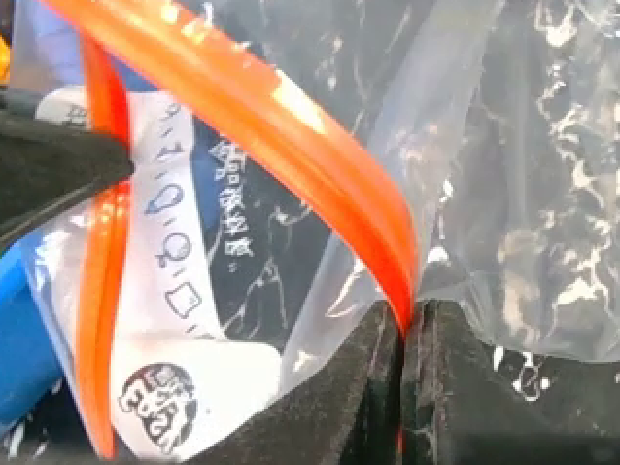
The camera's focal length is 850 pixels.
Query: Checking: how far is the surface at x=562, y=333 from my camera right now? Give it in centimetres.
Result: 37cm.
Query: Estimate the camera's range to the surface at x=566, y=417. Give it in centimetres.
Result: 37cm.
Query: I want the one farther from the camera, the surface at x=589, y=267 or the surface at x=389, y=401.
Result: The surface at x=589, y=267.
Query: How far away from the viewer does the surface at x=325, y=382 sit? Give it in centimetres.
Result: 11cm.
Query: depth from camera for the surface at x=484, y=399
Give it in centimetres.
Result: 9cm.
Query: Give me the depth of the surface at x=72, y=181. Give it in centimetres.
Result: 25cm.
